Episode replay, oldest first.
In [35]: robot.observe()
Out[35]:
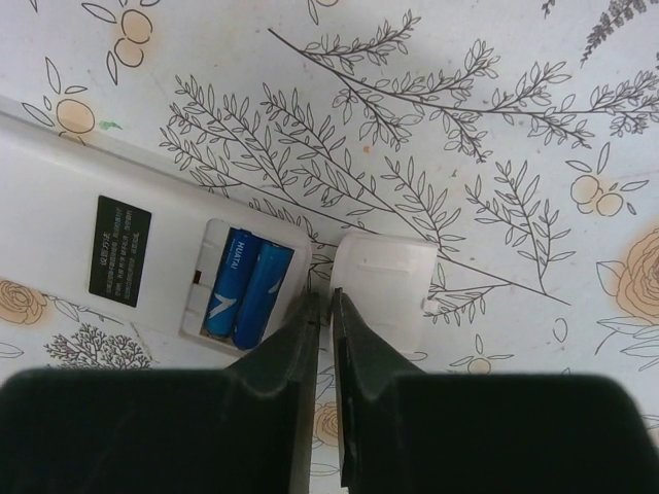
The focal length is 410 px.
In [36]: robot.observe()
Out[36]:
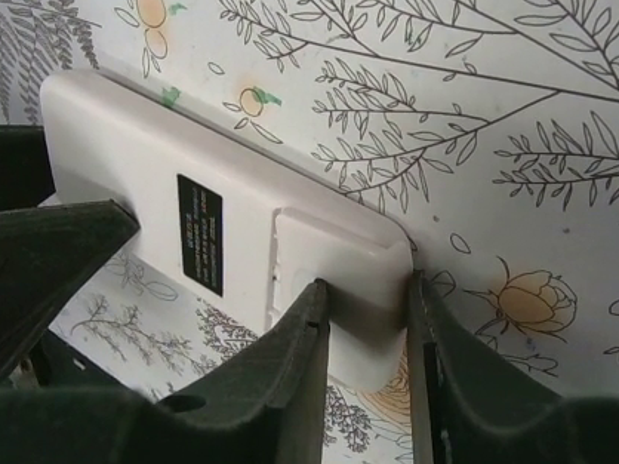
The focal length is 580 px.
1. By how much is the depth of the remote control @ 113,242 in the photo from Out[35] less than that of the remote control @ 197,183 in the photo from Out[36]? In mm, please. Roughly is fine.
34 mm
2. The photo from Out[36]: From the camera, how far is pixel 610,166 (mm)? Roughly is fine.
105 mm
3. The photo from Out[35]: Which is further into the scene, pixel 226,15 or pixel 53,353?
Pixel 53,353
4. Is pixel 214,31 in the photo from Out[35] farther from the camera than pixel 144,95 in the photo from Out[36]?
No
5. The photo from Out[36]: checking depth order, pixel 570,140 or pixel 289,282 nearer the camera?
Pixel 570,140
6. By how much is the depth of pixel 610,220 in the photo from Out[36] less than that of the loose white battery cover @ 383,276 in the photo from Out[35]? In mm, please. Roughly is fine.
38 mm
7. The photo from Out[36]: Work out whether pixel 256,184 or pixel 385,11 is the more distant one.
Pixel 256,184
